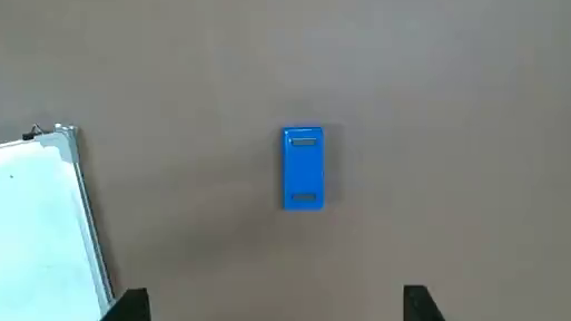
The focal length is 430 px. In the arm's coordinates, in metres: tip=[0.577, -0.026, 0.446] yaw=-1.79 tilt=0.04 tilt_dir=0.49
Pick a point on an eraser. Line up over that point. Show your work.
Eraser: at (303, 166)
Where the gripper would land: (307, 154)
Gap right in the picture ~ -0.006 m
Gap up in the picture ~ -0.017 m
Picture right, in the arm's axes = (cos(yaw), sin(yaw)) = (cos(-1.79), sin(-1.79)) = (-0.217, -0.976)
Picture up, in the arm's axes = (-sin(yaw), cos(yaw)) = (0.976, -0.217)
Move = gap right * picture right + gap up * picture up = -0.006 * (-0.217, -0.976) + (-0.017) * (0.976, -0.217) = (-0.015, 0.010) m
New position = tip + move = (0.577, -0.026) + (-0.015, 0.010) = (0.562, -0.016) m
Distance to move = sqrt((-0.015)**2 + 0.010**2) = 0.018 m
Already lined up (within 0.02 m)? 0.018 < 0.02, so yes
